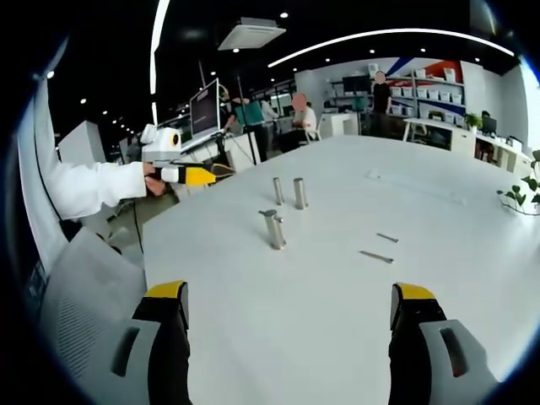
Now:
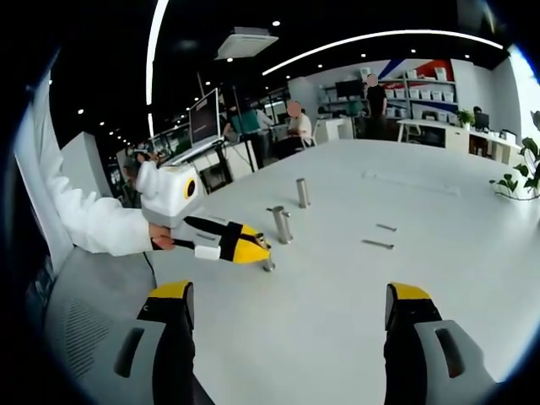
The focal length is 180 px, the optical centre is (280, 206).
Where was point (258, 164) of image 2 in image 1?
[261, 157]
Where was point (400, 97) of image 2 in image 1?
[407, 95]
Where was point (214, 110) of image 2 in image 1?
[215, 101]
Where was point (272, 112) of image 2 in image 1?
[277, 104]
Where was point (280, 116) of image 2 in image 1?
[285, 108]
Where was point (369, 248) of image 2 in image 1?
[367, 260]
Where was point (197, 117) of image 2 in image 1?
[198, 108]
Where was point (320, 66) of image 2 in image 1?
[327, 60]
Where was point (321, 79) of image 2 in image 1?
[329, 73]
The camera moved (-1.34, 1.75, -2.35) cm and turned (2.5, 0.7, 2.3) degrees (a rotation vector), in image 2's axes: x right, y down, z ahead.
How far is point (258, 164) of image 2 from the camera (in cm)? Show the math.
In image 1: (261, 157)
Lens distortion: small
Without the rotation = (261, 157) rotated by (-2.5, -0.7, -2.3) degrees = (257, 166)
Shift in y = 166 − 164 = 2 px, too small to triangulate
Depth by eye ≈ 232.1 cm
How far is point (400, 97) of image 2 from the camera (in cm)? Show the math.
In image 1: (407, 95)
Lens distortion: too large to triangulate
Depth by eye ≈ 344.0 cm
